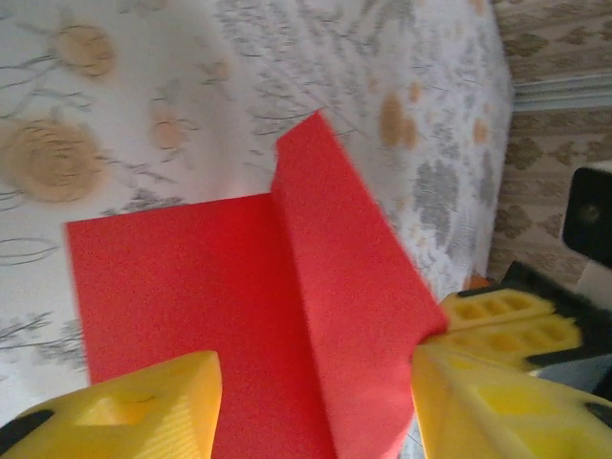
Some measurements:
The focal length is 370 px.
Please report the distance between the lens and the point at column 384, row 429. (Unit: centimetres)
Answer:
14.1 centimetres.
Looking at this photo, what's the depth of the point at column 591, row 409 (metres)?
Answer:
0.061 metres.
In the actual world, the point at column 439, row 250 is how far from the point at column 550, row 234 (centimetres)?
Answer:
38.9 centimetres.
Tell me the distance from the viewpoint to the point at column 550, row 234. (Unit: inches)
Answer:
27.7 inches.
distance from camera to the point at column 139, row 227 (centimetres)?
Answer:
14.8 centimetres.
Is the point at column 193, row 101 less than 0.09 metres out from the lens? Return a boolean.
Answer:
False
